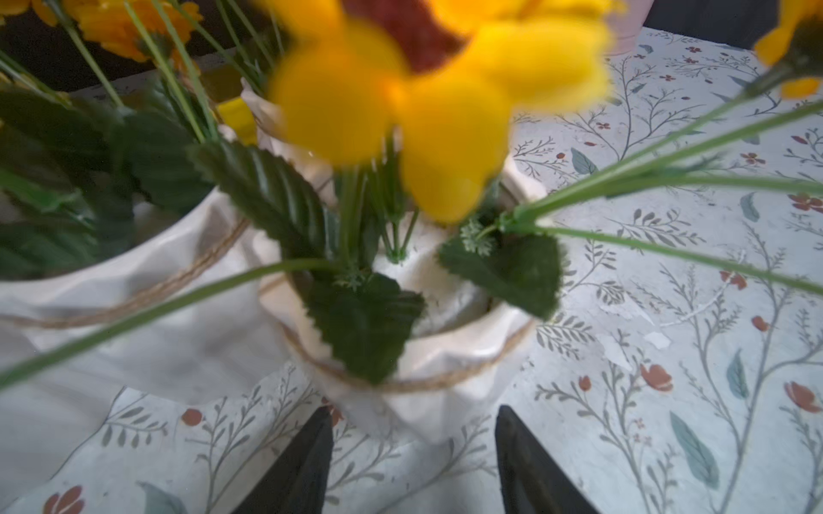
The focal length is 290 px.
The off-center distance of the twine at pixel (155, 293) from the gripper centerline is 7.1 centimetres left.
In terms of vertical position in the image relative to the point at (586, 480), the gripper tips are further up.
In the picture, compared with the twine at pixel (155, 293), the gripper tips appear lower.
